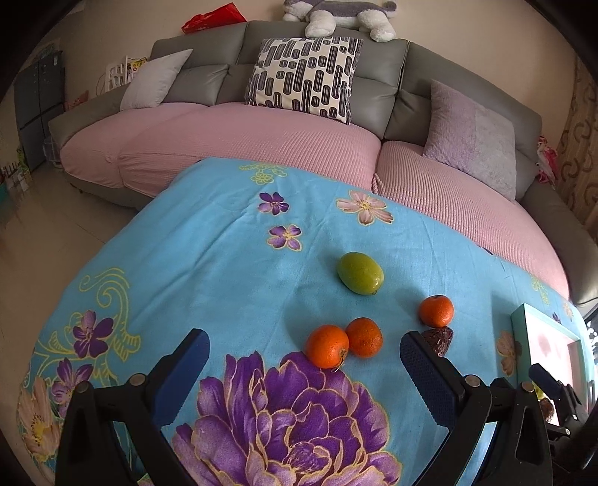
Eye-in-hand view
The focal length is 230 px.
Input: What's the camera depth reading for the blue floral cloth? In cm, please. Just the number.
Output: 23.4
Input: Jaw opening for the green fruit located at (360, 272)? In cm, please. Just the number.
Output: 4.9
